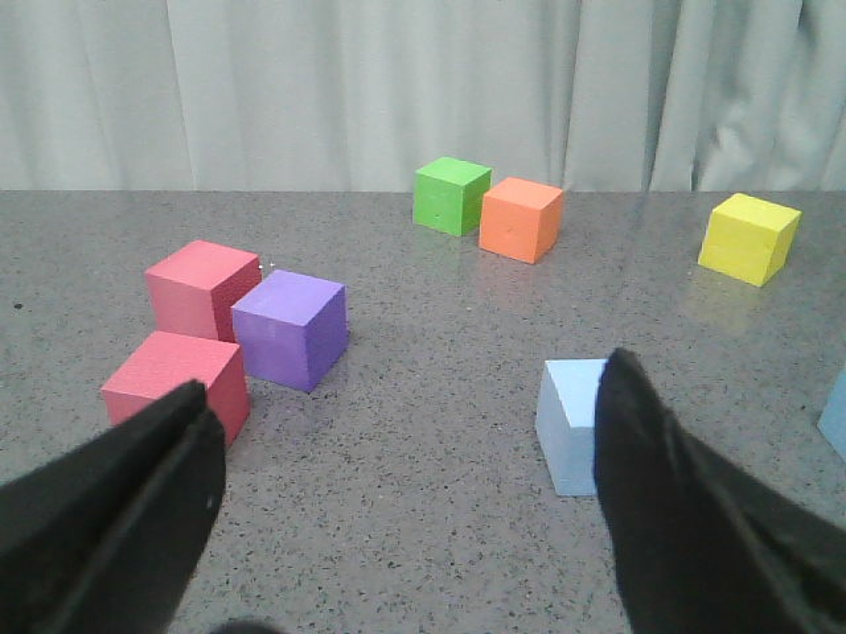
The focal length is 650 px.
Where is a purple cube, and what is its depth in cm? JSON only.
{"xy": [288, 322], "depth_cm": 44.3}
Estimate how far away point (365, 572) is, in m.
0.351
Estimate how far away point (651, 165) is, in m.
0.786
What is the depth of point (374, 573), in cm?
35.0
